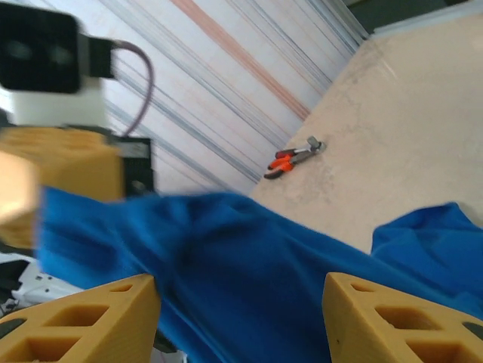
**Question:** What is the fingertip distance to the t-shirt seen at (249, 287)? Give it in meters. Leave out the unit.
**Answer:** 0.007

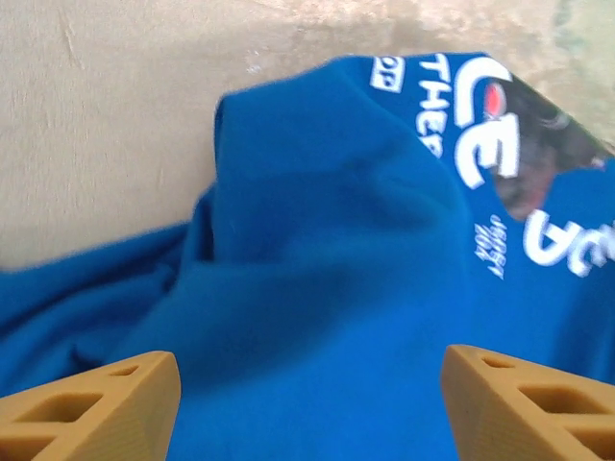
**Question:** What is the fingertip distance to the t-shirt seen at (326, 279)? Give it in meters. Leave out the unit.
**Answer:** 0.040

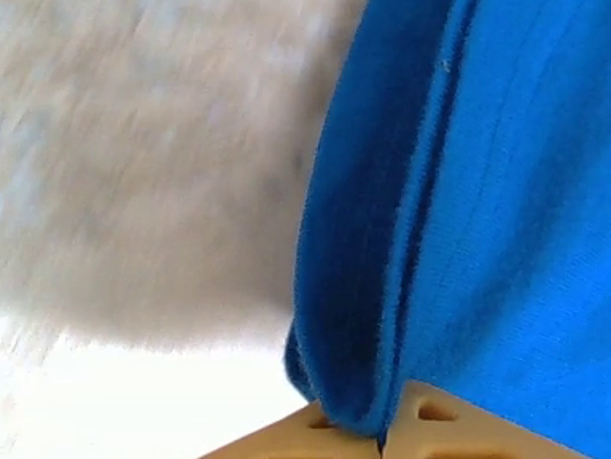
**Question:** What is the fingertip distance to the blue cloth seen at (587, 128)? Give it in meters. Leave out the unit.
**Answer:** 0.063

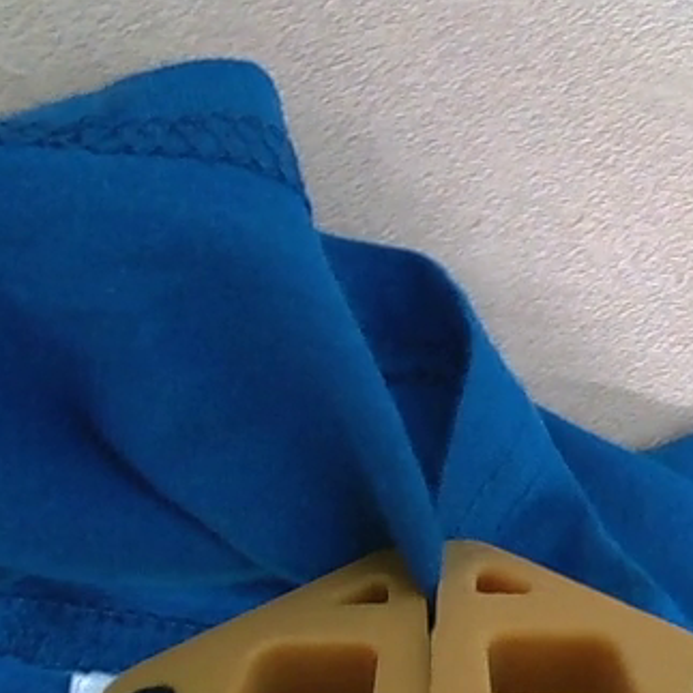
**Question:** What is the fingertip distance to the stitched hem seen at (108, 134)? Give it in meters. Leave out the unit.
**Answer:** 0.061

